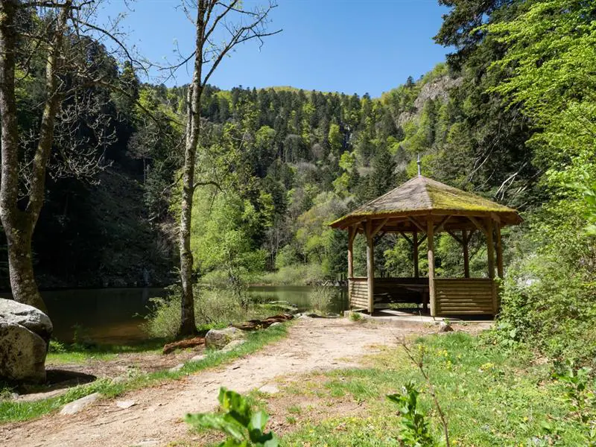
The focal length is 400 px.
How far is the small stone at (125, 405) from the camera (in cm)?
487.9
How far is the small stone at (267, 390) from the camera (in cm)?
503.1
